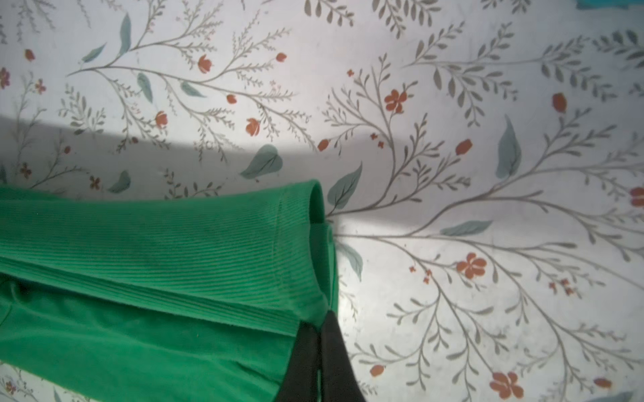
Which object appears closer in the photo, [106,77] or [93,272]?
[93,272]

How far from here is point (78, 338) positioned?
0.663 feet

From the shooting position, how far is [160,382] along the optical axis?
0.642 ft

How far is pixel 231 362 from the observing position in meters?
0.175

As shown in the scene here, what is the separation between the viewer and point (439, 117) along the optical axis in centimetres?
13.5

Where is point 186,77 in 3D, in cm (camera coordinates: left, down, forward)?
(9.9, -8.2, 16.6)

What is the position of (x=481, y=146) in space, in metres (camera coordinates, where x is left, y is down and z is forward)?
(-0.094, -0.027, 0.132)

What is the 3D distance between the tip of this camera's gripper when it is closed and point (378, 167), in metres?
0.093

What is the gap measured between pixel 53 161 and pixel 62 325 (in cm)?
13.6

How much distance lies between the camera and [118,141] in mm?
185

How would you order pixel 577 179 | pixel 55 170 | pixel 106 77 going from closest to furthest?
pixel 577 179
pixel 106 77
pixel 55 170

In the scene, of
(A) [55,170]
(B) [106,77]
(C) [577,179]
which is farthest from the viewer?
(A) [55,170]

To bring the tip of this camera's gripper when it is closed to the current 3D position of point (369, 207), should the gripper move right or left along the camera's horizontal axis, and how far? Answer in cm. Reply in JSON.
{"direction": "right", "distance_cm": 3.3}

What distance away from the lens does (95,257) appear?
0.126 meters

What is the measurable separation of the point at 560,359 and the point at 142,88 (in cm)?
33.3

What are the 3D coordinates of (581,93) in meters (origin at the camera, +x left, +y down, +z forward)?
(-0.139, -0.051, 0.119)

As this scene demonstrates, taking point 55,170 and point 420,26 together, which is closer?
point 420,26

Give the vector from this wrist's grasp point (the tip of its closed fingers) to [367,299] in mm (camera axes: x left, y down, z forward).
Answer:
(-34, 17, 61)

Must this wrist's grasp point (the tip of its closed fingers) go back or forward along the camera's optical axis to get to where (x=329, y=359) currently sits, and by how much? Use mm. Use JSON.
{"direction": "back", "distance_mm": 28}

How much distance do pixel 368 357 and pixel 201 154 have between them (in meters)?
0.185

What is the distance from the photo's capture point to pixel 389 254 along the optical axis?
5.88 inches

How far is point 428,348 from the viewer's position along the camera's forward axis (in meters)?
0.151

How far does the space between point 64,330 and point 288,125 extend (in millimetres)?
264

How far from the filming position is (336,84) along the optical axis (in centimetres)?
14.5

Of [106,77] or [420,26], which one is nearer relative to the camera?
[420,26]

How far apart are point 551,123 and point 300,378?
0.169m

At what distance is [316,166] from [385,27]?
0.089 metres
